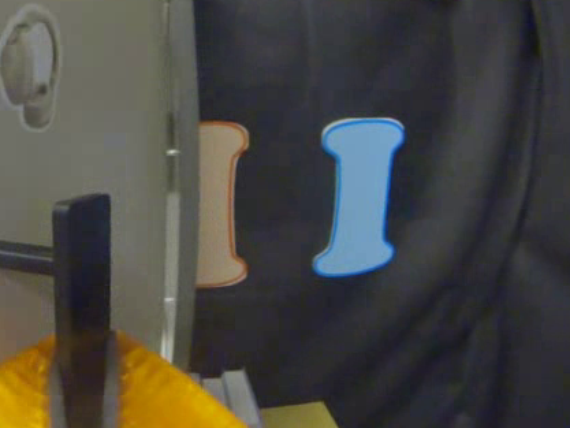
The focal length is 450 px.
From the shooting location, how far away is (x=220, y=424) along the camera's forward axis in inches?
3.77

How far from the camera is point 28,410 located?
0.271 feet

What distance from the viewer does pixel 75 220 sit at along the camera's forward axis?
99 mm

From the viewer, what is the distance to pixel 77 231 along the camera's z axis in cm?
10.0

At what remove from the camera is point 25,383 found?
9.4cm

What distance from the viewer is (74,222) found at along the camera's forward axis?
0.099 m

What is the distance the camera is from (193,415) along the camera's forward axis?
0.321 ft
